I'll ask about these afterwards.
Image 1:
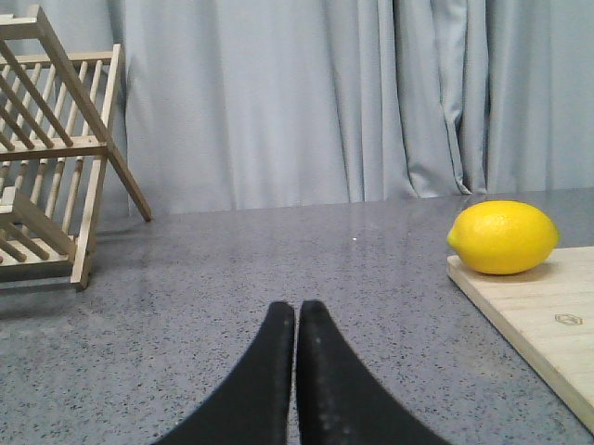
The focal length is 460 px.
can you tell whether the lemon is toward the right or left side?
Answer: right
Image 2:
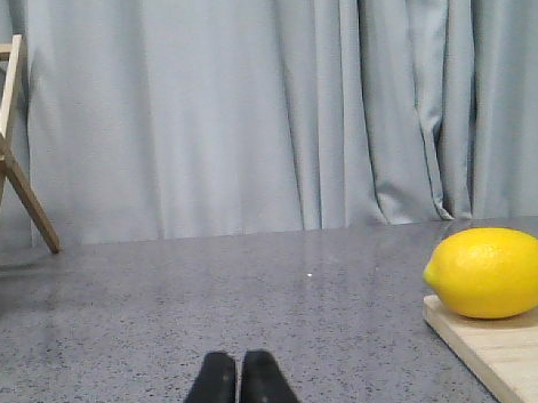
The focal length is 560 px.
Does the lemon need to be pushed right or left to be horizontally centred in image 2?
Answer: left
